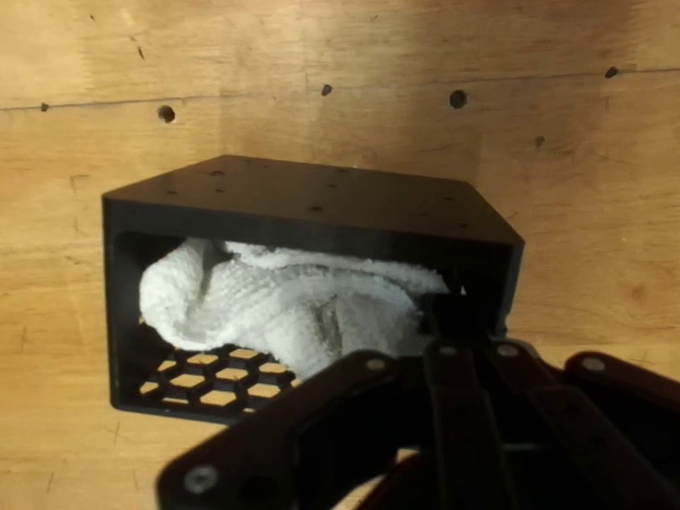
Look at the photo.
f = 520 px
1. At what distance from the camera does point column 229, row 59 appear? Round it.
28 cm
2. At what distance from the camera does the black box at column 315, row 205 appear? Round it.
19 cm
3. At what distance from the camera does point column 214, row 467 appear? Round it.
9 cm
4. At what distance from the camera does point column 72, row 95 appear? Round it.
29 cm
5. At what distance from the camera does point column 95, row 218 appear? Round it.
31 cm
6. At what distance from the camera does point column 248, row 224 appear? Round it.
17 cm
